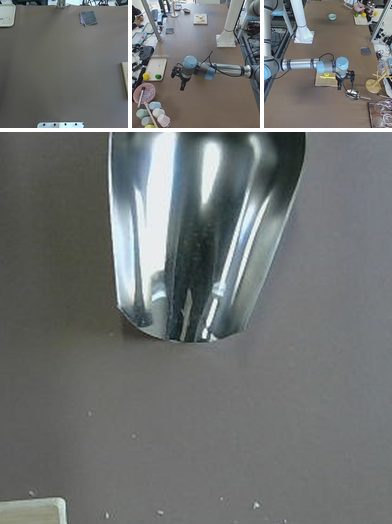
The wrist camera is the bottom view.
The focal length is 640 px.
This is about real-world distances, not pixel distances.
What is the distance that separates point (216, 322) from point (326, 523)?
12.4 cm

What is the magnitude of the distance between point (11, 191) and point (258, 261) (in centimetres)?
14.0

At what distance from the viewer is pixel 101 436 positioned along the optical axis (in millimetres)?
347

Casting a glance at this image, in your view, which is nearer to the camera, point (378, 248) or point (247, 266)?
point (247, 266)

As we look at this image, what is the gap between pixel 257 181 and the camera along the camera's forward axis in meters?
0.33

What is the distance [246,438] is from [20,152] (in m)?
0.20

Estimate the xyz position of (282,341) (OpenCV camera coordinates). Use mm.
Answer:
(47, 8, 356)

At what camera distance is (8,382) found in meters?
0.34

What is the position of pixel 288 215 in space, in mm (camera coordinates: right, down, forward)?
(46, -57, 328)

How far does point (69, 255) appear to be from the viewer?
34.9 cm

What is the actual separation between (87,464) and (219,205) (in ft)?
0.51

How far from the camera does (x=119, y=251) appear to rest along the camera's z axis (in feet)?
1.06

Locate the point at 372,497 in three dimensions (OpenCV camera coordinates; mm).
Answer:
(95, 91, 356)

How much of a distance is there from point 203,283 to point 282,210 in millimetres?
54

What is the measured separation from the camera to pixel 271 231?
334 mm

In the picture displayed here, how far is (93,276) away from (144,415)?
8.1 cm

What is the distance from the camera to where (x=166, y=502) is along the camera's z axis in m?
0.35

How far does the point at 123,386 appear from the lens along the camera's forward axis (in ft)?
1.14

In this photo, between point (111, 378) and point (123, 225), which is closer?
point (123, 225)

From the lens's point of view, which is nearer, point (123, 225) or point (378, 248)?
point (123, 225)

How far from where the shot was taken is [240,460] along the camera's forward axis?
13.85 inches
